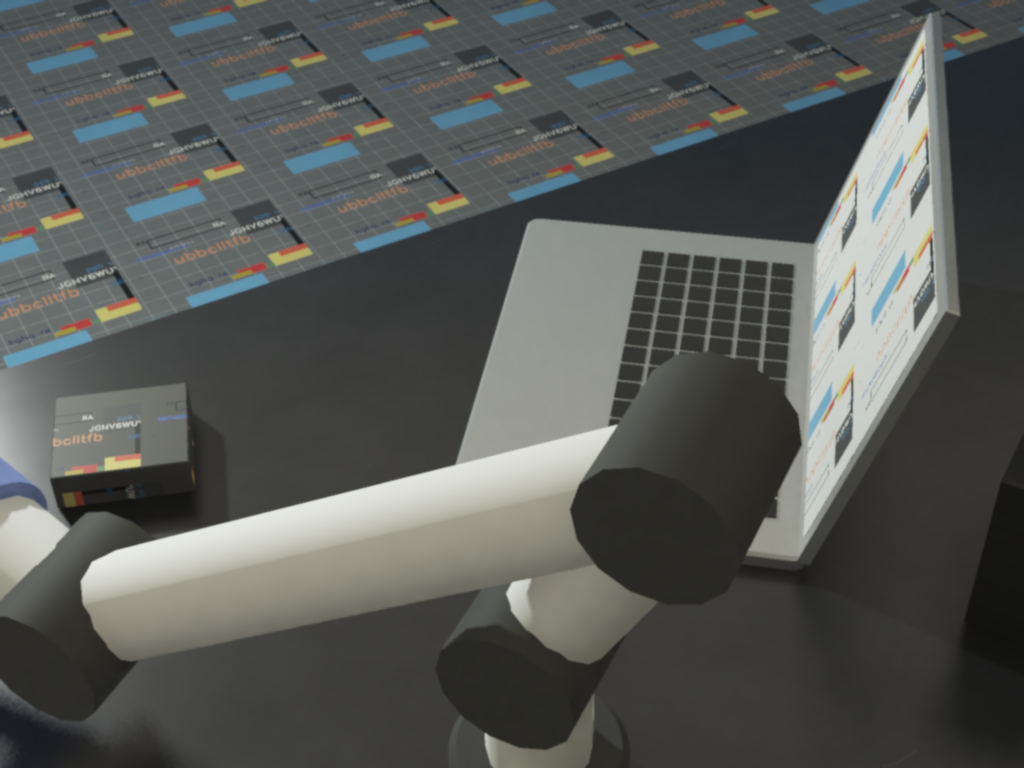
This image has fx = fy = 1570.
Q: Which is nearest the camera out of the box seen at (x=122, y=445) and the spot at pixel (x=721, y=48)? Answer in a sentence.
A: In the depth comparison of the box seen at (x=122, y=445) and the spot at pixel (x=721, y=48), the closer one is the box seen at (x=122, y=445).
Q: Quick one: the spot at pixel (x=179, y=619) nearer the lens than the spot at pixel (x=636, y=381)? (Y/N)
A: Y
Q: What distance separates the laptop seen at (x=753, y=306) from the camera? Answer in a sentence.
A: The z-distance from the camera to the laptop seen at (x=753, y=306) is 110.8 cm.
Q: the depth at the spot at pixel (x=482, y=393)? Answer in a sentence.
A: The picture puts the spot at pixel (x=482, y=393) at a depth of 104.0 cm.
